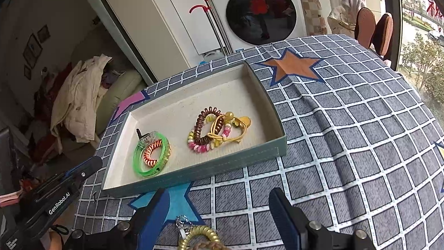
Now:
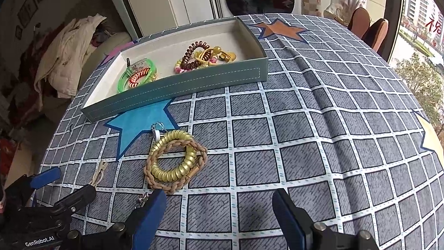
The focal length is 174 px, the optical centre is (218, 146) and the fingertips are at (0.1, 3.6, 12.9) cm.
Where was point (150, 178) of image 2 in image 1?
out of view
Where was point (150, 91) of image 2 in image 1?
[168, 179]
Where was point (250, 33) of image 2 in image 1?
[262, 88]
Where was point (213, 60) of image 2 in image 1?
[226, 130]
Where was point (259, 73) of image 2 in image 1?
[278, 151]
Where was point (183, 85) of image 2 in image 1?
[201, 172]
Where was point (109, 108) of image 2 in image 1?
[130, 191]
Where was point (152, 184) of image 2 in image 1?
out of view
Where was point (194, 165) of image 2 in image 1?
out of view
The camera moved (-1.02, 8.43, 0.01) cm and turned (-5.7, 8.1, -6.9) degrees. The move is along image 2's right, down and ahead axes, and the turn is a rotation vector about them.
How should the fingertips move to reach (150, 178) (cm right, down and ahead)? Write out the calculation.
Same point in image 1: out of view, so can't triangulate
Depth by eye ≈ 15.3 cm
Right of the camera ≈ -6.4 cm
Down from the camera ≈ 2.9 cm
Offset = (right, down, depth) - fingertips = (-6.4, 2.9, 15.3) - (0.1, 3.6, 12.9) = (-6.5, -0.7, 2.4) cm
Would the fingertips close on that exact spot? no
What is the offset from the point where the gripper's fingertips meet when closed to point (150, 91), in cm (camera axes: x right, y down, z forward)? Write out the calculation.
Same point in image 1: (168, 179)
Lens distortion: too large to triangulate
Depth by eye ≈ 20.7 cm
Right of the camera ≈ -8.9 cm
Down from the camera ≈ -7.3 cm
Offset = (right, down, depth) - fingertips = (-8.9, -7.3, 20.7) - (0.1, 3.6, 12.9) = (-9.0, -10.9, 7.8) cm
Would the fingertips close on that exact spot? no
